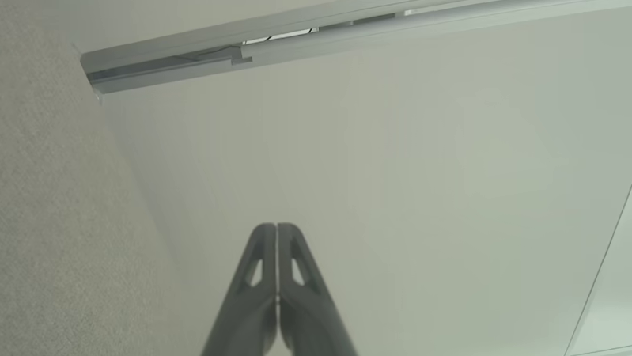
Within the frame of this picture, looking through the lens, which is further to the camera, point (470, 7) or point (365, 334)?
point (365, 334)

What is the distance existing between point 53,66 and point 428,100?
578mm

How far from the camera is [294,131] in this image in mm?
692

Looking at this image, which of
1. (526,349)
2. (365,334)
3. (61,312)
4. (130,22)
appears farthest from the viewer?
(526,349)

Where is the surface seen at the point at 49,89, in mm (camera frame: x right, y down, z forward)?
(-185, -62, 257)

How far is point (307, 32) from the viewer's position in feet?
2.017

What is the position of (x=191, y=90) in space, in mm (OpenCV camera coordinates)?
(-201, -142, 625)

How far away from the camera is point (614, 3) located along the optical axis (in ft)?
2.053

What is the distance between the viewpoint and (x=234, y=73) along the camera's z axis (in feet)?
2.048

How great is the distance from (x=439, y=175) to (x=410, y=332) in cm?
46.0

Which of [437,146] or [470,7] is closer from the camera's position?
[470,7]

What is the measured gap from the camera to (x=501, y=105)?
0.711 meters

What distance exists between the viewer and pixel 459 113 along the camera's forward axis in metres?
0.717

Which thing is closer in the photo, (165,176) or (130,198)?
(130,198)

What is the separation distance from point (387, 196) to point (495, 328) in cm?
54.3

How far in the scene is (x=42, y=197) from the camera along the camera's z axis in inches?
8.70

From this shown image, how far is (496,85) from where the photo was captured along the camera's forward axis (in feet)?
2.274

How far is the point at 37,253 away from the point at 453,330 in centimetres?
102.1

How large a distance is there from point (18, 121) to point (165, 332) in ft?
0.838

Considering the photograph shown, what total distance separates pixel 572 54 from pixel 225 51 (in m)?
0.562

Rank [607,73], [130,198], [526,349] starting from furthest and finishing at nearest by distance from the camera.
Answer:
[526,349] > [607,73] > [130,198]

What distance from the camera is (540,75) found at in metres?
0.689

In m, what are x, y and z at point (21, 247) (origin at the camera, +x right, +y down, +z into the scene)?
(-0.160, 0.037, 0.194)
